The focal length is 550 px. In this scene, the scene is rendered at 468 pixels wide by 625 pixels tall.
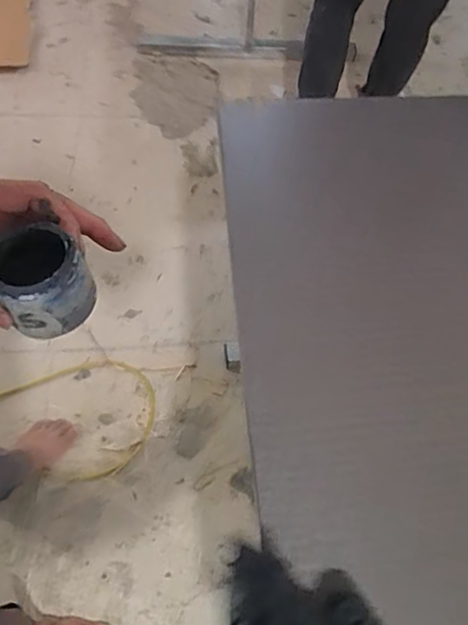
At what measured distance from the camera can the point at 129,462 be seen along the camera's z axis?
4.284 ft

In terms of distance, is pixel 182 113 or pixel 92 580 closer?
pixel 92 580

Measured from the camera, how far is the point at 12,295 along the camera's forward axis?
0.326 metres

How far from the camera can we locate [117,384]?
1.387 m

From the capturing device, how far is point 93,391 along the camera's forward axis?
137.6 cm

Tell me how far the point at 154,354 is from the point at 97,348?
0.469 ft

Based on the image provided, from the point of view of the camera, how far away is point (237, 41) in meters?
1.881

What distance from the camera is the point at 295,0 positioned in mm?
2016

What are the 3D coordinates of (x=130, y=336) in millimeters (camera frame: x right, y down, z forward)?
(-264, 56, 1451)

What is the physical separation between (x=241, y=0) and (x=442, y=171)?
1650mm

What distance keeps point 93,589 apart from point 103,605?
3.6cm

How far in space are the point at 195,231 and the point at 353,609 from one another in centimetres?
126.9

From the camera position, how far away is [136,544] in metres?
1.234

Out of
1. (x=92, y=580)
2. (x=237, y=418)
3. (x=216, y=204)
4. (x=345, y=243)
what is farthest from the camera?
(x=216, y=204)

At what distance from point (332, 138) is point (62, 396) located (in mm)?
943

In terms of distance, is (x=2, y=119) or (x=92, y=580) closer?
(x=92, y=580)

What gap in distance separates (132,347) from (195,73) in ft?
3.248

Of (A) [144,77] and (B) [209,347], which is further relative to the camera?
(A) [144,77]

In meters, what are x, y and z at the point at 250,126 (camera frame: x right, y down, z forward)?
(0.023, -0.270, 0.775)

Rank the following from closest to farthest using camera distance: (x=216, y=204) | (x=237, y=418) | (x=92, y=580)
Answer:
(x=92, y=580) → (x=237, y=418) → (x=216, y=204)

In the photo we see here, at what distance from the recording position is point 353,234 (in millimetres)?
810

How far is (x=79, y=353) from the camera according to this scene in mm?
1433

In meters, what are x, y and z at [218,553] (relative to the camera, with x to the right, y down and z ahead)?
(-0.029, 0.501, 1.223)
